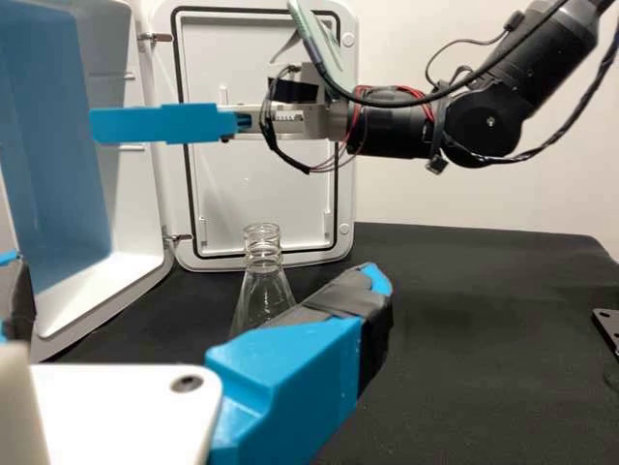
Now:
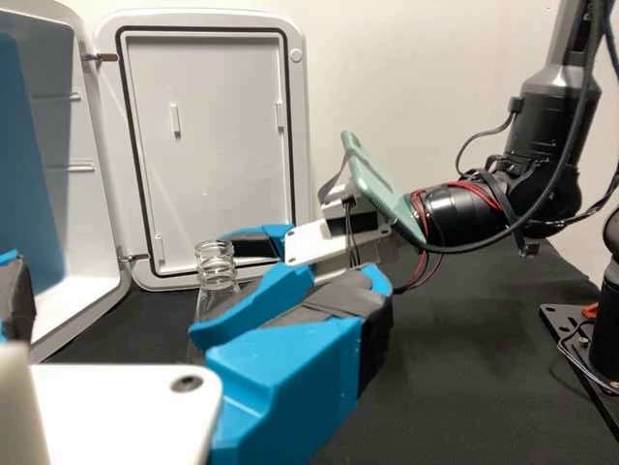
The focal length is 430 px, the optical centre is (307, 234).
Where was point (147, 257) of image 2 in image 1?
[190, 238]
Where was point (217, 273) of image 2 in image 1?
[263, 257]
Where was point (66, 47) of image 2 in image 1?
[123, 26]
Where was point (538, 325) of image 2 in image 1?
[589, 329]
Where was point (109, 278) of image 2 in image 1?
[154, 256]
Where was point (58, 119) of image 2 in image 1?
[112, 98]
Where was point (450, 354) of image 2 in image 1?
[496, 354]
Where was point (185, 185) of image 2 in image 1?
[230, 168]
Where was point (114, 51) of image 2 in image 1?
[169, 31]
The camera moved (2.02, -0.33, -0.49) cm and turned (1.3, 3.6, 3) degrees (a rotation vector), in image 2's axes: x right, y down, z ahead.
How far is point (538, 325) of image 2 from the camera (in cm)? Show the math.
Match in image 1: (589, 329)
Lens distortion: small
With the camera's turn undone = (589, 329) rotated by (-1.3, -3.6, -3) degrees = (558, 322)
Shift in x = 558 - 538 = 20 px
Pixels from centre = 558 - 307 = 251 px
Depth = (focal length * move right - pixels from centre * move ahead) / shift = (430 * 2.02 - 251 * (-0.49)) / 20 = (868.6 - (-122.99)) / 20 = 991.59 / 20 = 49.6 cm
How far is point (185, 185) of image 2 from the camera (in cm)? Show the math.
Match in image 1: (230, 168)
Lens distortion: small
With the camera's turn undone = (230, 168) rotated by (-1.3, -3.6, -3) degrees = (199, 182)
Shift in x = 199 - 185 = 14 px
Pixels from centre = 199 - 307 = -108 px
Depth = (focal length * move right - pixels from centre * move ahead) / shift = (430 * 2.02 - (-108) * (-0.49)) / 14 = (868.6 - 52.92) / 14 = 815.68 / 14 = 58.3 cm
